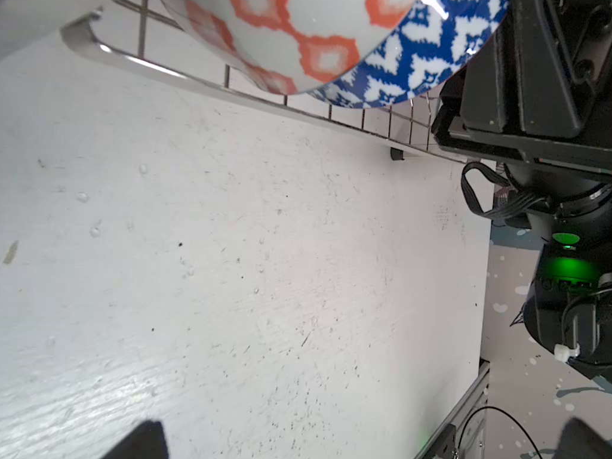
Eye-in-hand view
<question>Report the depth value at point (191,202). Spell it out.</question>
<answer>Twenty-two centimetres</answer>
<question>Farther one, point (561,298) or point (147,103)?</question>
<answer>Point (561,298)</answer>
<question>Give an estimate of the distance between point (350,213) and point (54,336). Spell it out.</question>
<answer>Twenty-one centimetres</answer>
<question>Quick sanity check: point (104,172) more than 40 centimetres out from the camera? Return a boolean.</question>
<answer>False</answer>
